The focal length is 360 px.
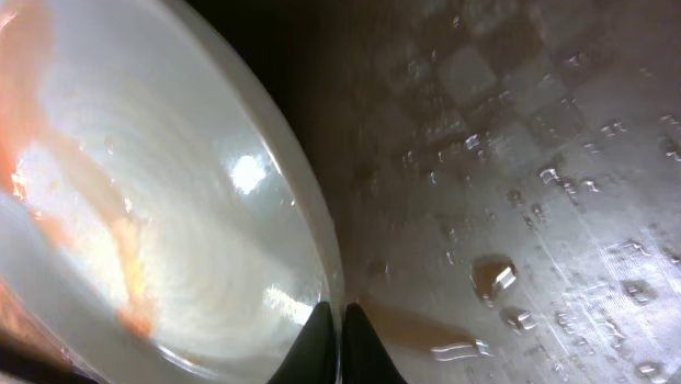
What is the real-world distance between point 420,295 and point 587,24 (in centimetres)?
9.9

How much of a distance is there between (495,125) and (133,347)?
166mm

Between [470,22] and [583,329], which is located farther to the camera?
[583,329]

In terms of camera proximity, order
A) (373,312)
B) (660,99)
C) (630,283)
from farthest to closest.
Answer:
(373,312) > (630,283) > (660,99)

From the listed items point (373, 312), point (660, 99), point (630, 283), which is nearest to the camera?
point (660, 99)

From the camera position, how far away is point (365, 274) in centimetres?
13.8

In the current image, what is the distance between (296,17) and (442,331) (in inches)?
4.93

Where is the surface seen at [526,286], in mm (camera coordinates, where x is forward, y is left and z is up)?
(123, -64, -33)

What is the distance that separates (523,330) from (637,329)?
34mm

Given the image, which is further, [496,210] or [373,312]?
[373,312]

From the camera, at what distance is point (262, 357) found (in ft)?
0.414

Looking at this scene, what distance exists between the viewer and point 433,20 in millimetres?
95

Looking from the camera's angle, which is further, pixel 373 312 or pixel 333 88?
pixel 373 312

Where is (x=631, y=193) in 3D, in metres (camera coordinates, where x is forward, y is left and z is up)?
(0.101, -0.083, 0.000)

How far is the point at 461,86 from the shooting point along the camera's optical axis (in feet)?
0.330

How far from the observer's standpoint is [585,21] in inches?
3.42

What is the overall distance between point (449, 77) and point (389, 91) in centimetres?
1.7

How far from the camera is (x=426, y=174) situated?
0.115m

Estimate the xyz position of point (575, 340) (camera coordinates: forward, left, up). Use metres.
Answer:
(0.127, -0.084, -0.053)

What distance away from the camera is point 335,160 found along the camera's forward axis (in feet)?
0.395

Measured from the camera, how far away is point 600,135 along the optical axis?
9.7cm

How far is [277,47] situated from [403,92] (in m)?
0.041

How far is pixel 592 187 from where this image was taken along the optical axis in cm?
10.3
